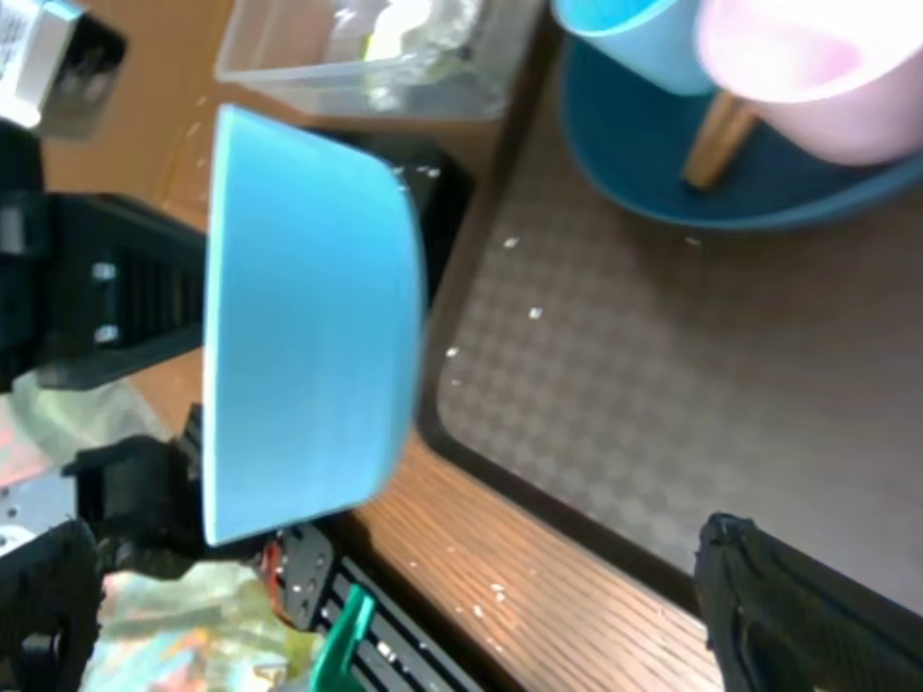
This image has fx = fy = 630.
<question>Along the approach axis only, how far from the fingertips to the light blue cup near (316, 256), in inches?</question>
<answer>Close to 2.3 in.</answer>
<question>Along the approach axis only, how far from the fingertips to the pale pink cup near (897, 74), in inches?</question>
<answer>Close to 5.4 in.</answer>
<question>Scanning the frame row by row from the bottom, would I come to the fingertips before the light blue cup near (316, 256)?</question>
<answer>Yes.</answer>
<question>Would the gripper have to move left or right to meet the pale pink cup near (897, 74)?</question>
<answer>Right!</answer>
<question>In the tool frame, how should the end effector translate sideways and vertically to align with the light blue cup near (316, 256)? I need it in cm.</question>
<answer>Move 1.5 cm to the left and 3.2 cm up.</answer>
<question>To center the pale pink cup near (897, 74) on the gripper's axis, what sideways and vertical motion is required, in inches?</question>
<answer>Aligning the claw with the pale pink cup near (897, 74) in the gripper frame takes 6.2 in to the right and 2.7 in up.</answer>
